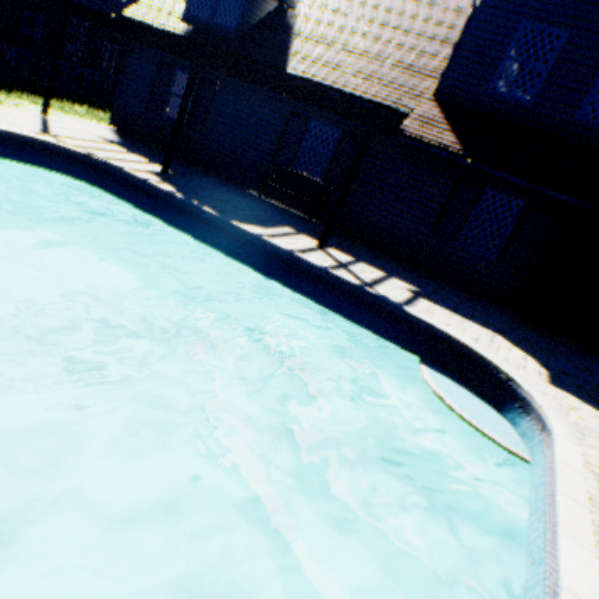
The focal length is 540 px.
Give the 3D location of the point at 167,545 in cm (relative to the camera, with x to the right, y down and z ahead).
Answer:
(-161, 298, 627)

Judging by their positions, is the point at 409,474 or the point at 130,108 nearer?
the point at 409,474

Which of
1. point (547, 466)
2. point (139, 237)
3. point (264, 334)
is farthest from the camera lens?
point (139, 237)

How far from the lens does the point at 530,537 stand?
20.3 ft

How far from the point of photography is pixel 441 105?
47.1 feet

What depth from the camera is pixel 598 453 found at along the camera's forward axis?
7670 millimetres

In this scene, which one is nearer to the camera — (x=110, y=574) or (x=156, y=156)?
(x=110, y=574)

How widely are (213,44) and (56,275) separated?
8.97 metres

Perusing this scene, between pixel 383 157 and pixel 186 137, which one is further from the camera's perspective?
pixel 186 137

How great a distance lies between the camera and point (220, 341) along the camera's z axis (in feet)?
39.6

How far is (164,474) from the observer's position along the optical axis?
735cm

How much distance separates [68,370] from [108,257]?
16.3 feet

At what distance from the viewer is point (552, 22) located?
13.5m

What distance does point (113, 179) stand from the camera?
12515mm

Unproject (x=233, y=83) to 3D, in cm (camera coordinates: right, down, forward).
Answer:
(-211, -653, 1644)

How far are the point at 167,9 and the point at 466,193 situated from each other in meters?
11.3

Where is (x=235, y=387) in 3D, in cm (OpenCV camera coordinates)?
(-126, 165, 996)

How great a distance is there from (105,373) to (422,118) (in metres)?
9.87

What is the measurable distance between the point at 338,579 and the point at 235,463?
6.93 ft

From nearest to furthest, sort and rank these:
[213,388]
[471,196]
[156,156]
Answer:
[213,388] → [471,196] → [156,156]

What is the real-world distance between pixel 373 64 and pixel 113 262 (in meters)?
9.12

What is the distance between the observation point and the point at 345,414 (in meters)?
8.65

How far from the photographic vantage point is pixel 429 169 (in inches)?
584
